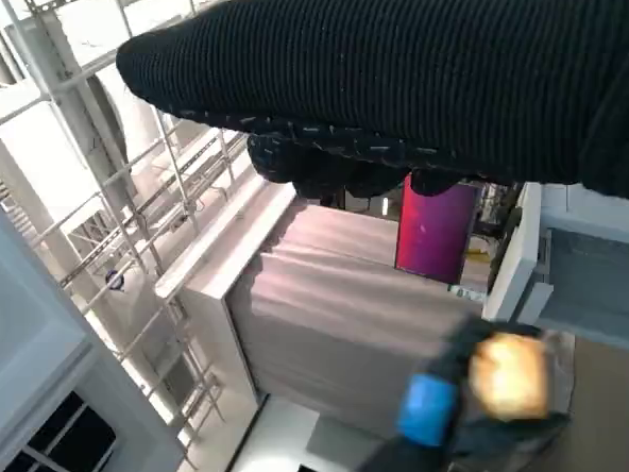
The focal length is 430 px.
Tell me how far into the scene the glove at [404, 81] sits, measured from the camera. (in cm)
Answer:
About 6.4 centimeters.
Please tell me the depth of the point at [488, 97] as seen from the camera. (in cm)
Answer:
About 6.1 centimeters.
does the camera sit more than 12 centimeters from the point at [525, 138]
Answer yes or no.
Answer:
No.
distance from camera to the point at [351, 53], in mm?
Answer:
About 65 millimeters.
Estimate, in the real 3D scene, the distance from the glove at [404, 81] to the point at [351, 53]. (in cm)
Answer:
About 0.9 centimeters.
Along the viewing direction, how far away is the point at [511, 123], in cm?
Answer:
About 6.1 centimeters.
